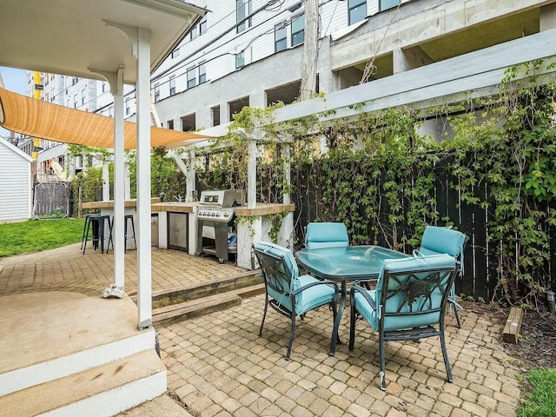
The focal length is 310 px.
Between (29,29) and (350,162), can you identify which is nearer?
(29,29)

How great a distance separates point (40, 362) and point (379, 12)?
11454 millimetres

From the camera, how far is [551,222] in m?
3.63

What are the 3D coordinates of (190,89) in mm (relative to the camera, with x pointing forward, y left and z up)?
(15953, 4435, 6024)

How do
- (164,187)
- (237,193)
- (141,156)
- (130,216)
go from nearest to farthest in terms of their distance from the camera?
(141,156)
(237,193)
(130,216)
(164,187)

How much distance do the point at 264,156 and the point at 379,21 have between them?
6998 mm

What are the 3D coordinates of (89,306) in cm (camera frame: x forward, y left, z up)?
(301, 180, -94)

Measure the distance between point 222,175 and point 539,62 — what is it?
579 centimetres

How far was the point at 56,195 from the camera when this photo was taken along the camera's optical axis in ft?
50.7

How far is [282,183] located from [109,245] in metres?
3.98

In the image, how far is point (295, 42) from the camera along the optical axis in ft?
41.7

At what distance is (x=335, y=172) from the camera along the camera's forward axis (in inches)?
219

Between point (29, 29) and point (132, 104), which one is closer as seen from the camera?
point (29, 29)

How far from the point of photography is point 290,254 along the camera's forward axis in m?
2.83

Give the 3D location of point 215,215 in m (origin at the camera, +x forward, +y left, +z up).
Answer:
(5.78, 1.14, -0.14)

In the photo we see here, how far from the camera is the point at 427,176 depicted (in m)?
4.58

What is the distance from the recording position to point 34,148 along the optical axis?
77.7 feet

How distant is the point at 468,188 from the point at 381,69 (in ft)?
28.6

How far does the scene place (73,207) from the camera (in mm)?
15086

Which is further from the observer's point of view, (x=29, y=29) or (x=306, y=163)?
(x=306, y=163)

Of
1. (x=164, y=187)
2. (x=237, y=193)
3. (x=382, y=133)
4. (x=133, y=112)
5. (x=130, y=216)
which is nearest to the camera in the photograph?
(x=382, y=133)

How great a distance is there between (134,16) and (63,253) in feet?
20.3

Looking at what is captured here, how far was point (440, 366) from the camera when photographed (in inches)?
107
